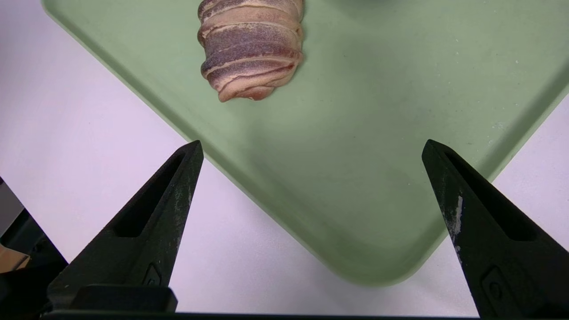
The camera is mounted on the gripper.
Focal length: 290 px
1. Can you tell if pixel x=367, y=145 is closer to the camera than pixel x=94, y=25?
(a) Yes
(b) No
a
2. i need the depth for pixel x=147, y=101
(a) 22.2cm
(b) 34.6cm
a
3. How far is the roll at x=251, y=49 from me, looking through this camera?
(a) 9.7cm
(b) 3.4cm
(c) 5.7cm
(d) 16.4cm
d
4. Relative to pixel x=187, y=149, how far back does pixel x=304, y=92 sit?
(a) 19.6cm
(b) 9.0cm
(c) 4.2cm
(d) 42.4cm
b
